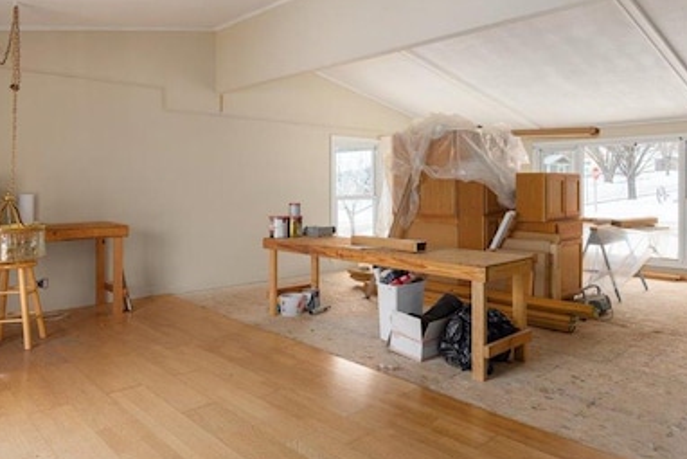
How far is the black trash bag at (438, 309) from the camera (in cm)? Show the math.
Endpoints: (421, 326), (460, 298)
Real size ≈ 32.7 cm
Size in pixels = √((460 - 421)² + (326 - 298)²) = 48 px
Focal length ≈ 540 px
Distance = focal length × real size / size in pixels = 540 × 32.7 / 48 = 367.9 cm
